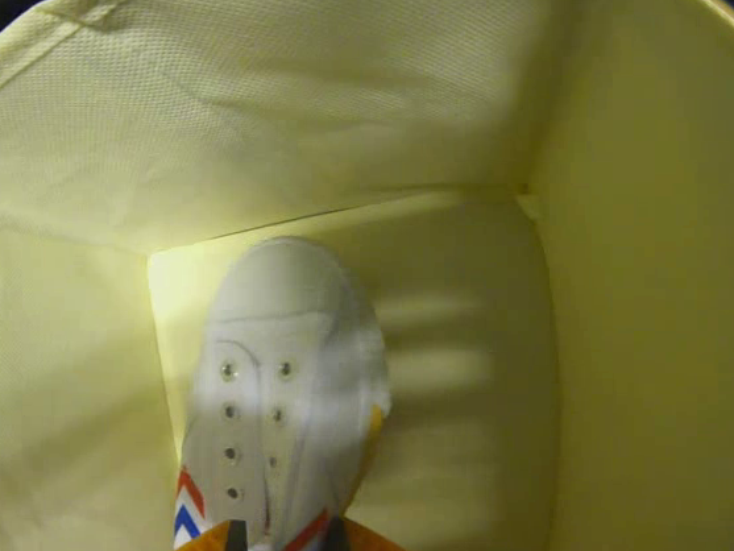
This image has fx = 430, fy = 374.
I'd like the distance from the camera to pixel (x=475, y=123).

about 141 millimetres

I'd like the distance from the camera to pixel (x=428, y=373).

about 188 millimetres

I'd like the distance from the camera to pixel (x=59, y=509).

about 113 millimetres

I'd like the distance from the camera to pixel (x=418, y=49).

about 100 millimetres

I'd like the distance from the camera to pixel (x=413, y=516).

about 180 millimetres

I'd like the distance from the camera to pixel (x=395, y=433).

about 188 millimetres

